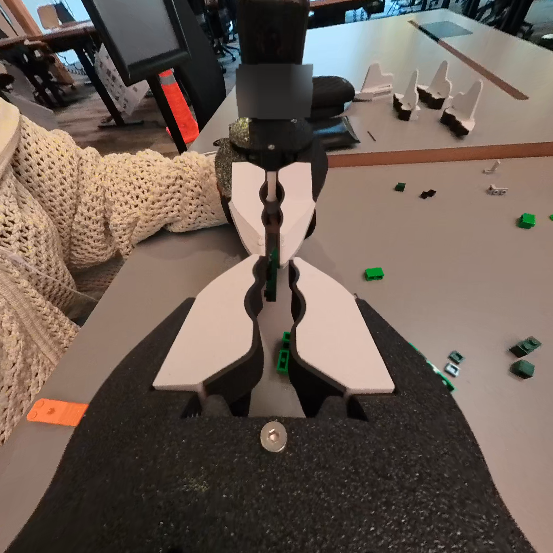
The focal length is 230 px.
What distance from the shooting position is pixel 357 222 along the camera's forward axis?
293mm

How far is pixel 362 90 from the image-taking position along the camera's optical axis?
1.529ft

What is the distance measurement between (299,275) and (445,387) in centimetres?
6.5

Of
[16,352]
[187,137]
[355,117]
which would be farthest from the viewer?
[187,137]

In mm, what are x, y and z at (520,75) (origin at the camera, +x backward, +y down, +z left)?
(-465, -404, -490)

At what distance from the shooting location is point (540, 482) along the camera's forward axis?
0.457ft

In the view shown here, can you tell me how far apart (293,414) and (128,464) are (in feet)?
0.505

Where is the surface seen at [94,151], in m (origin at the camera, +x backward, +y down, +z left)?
(-0.315, -0.169, 0.247)

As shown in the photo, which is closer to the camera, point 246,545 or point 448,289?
point 246,545

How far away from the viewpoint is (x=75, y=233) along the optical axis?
31.0 centimetres

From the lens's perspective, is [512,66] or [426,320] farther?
[512,66]

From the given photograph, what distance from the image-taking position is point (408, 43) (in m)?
0.721

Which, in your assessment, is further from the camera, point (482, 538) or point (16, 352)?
point (16, 352)

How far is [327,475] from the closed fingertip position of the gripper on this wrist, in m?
0.111

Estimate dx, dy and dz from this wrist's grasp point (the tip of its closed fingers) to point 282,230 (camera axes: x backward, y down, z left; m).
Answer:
(-0.013, -0.021, -0.004)

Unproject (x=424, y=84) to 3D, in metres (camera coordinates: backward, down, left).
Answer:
(-0.496, -0.411, -0.317)

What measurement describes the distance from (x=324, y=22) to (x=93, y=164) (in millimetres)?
2596

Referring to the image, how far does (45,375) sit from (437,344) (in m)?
0.370

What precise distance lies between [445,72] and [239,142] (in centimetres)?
44.9

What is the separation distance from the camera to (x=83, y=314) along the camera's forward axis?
0.325 m

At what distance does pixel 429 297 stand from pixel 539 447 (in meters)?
0.117

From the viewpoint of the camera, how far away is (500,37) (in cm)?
64.1

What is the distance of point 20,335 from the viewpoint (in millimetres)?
207

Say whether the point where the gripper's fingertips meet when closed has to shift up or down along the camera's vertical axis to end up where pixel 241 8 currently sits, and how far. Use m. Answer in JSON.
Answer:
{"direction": "up", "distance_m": 0.146}

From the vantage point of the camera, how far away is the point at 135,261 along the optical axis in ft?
0.981

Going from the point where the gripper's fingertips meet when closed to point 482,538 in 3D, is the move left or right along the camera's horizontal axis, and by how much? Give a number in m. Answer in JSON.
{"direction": "right", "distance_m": 0.033}

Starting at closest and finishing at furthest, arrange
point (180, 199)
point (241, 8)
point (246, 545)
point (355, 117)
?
point (246, 545) < point (241, 8) < point (180, 199) < point (355, 117)
